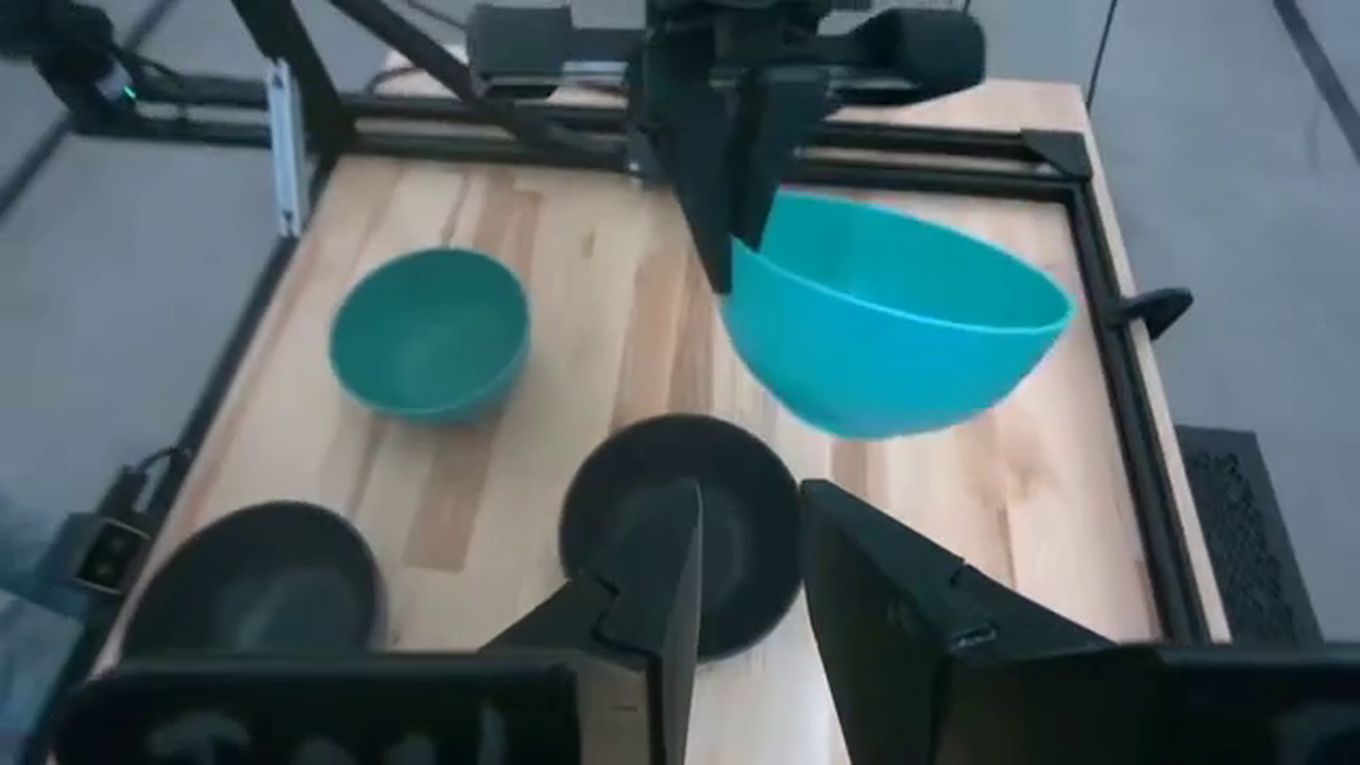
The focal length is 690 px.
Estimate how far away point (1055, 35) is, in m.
2.255
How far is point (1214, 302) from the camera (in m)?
1.709
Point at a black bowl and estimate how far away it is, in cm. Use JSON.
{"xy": [683, 447], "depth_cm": 45.8}
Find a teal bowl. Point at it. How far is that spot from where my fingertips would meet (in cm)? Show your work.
Where the fingertips would meet: pixel (749, 503), depth ~ 10.9 cm
Teal bowl: pixel (895, 321), depth ~ 23.2 cm
Forward = object depth - fingertip depth = 23.2 - 10.9 = 12.3 cm
Right of the fingertips ~ 6.1 cm
Down from the fingertips ~ -4.0 cm
Total distance = sqrt(forward**2 + right**2 + down**2) = sqrt(12.3**2 + 6.1**2 + (-4.0)**2) = 14.3 cm
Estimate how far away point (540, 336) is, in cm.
59.1
